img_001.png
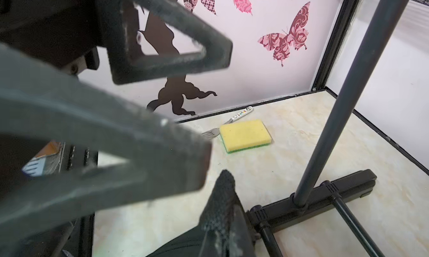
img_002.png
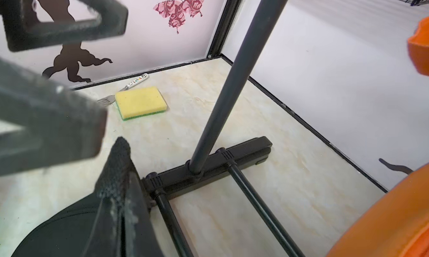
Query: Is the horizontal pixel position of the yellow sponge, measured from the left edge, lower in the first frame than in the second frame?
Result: no
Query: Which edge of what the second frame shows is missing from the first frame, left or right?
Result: right
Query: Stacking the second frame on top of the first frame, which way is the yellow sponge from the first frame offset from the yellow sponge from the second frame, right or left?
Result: right
